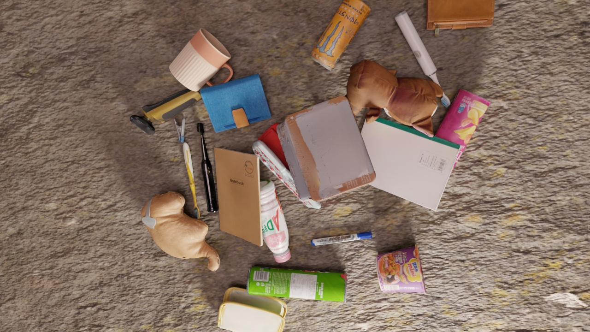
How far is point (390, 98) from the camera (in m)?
0.801
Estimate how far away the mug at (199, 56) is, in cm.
90.2
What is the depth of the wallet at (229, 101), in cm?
91.5
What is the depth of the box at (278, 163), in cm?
93.1
